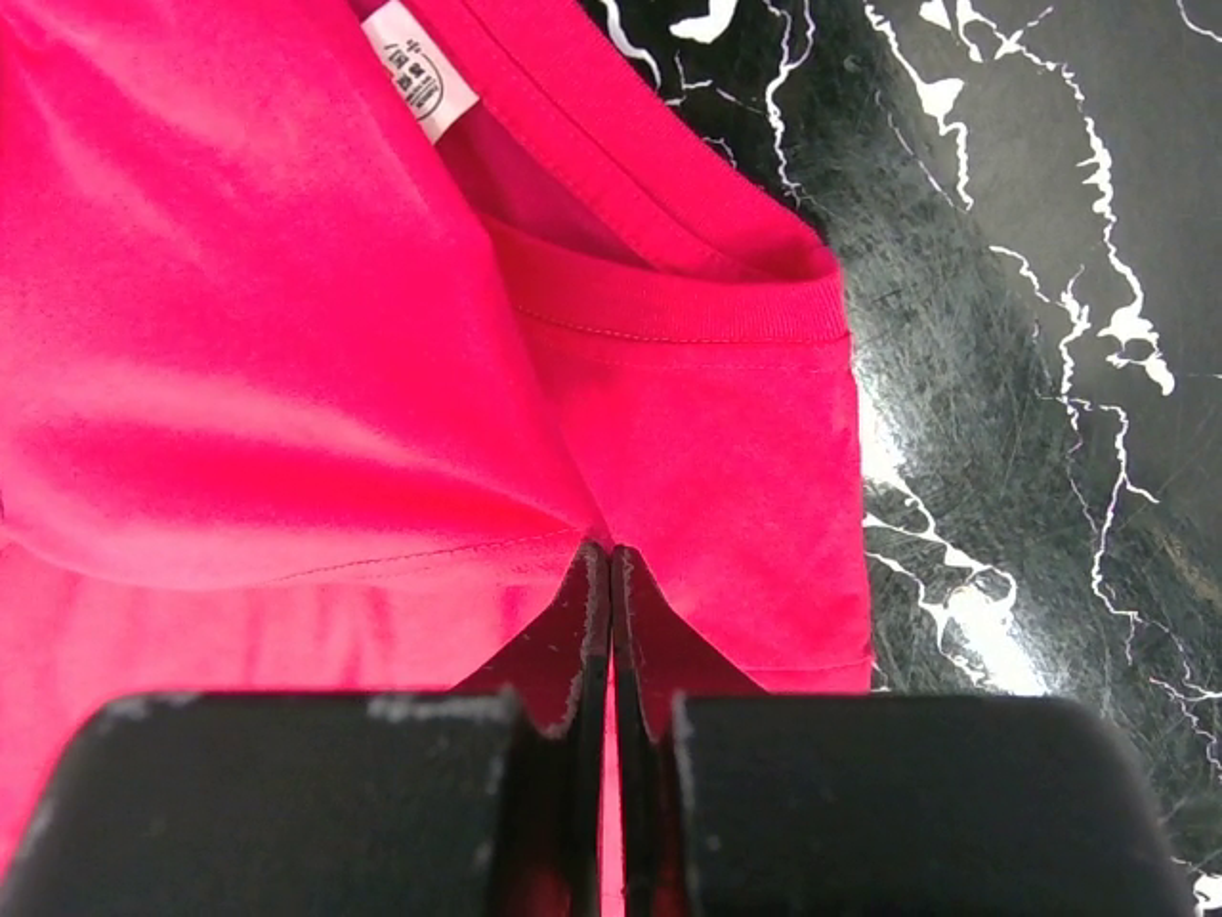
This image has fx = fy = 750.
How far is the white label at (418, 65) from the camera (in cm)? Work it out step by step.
True span ≈ 1.2 cm
Opposite edges: (395, 84), (438, 50)
Span in the image = √((438 - 395)² + (84 - 50)²) = 55 px
Distance from the camera = focal length · true span / span in the image = 750 · 1.2 / 55 = 16.4 cm
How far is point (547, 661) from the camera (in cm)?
8.8
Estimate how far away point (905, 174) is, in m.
0.163
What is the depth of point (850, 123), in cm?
15.9
